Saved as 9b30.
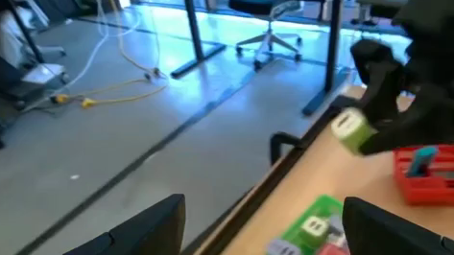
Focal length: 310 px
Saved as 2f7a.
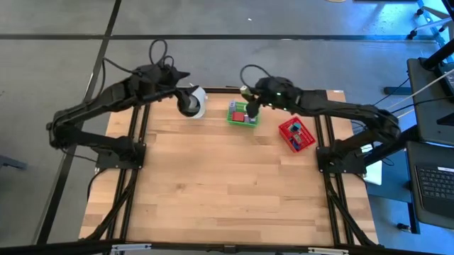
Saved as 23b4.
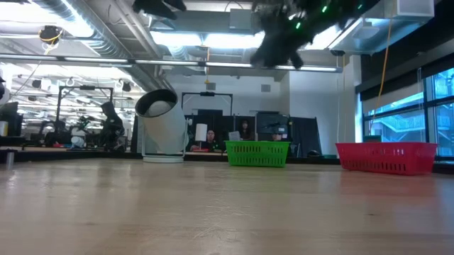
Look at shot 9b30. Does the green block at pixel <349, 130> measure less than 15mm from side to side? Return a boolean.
false
